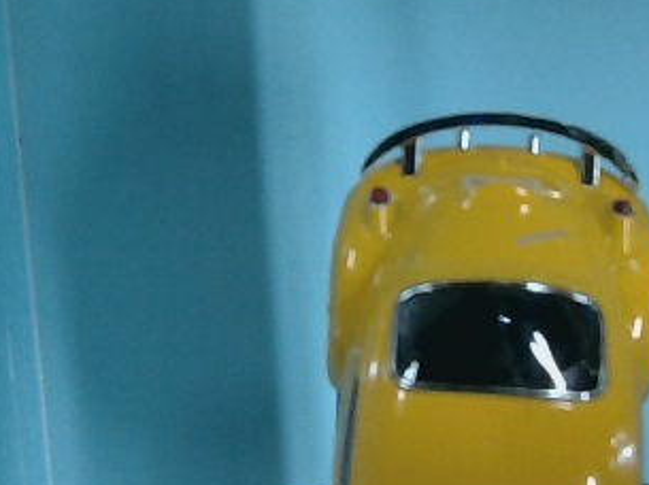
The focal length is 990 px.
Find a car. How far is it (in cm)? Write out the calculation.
Position in the image: (494, 332)
Edges: (339, 406), (641, 406)
Span in the image = 641 - 339 = 302 px
Real span ≈ 4.0 cm
Distance from the camera = focal length · real span / span in the image = 990 · 4.0 / 302 = 13.1 cm
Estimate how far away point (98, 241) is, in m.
0.24
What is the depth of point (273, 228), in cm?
23.4
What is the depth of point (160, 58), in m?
0.23
